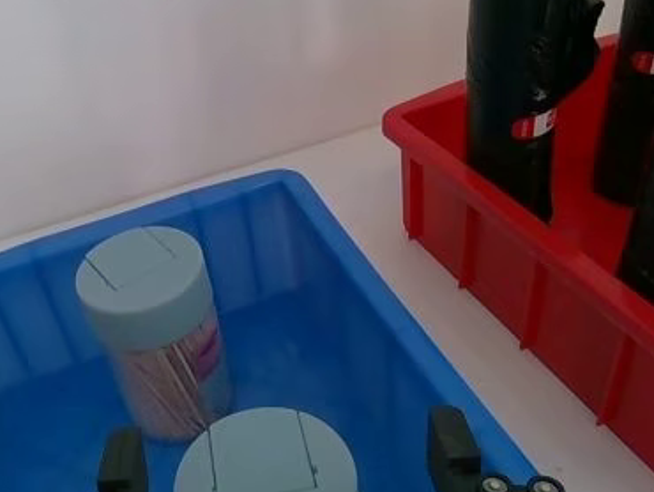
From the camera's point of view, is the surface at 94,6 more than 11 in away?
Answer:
Yep.
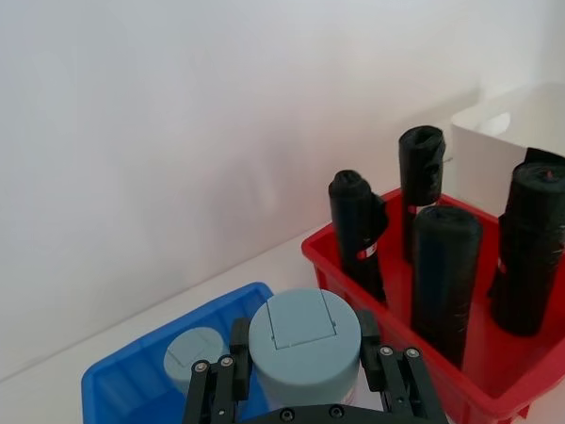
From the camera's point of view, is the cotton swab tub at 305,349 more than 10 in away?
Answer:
Nope.
